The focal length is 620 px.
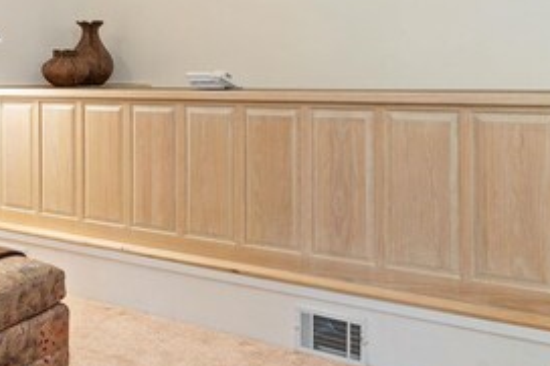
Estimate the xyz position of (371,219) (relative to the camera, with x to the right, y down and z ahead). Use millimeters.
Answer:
(382, 134, 2651)

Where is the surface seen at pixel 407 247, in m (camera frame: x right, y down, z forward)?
(0.51, 0.24, 2.61)

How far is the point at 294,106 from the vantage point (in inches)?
107

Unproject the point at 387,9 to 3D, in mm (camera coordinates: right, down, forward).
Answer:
(661, -1038, 3664)

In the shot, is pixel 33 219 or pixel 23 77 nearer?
pixel 33 219

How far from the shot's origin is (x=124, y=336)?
2884mm

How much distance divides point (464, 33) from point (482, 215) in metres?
1.45

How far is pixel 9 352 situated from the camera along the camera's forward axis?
2.18 meters

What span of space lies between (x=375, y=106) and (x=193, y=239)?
1.09 meters

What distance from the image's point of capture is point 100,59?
411 centimetres

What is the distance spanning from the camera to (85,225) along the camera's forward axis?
331 centimetres

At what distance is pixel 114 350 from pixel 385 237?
1.23 metres

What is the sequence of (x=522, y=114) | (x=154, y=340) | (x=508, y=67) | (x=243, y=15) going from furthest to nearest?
(x=243, y=15)
(x=508, y=67)
(x=154, y=340)
(x=522, y=114)

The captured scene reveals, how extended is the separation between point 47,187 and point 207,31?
156 centimetres

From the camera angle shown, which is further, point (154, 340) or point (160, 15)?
point (160, 15)

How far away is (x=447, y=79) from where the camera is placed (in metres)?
3.57

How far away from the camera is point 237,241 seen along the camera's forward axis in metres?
2.93

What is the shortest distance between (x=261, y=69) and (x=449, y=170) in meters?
1.88

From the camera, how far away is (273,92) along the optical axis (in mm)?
2767

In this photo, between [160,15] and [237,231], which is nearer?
[237,231]

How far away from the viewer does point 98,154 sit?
10.6 feet

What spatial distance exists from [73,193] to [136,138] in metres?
0.52

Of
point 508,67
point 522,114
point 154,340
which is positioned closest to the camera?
point 522,114
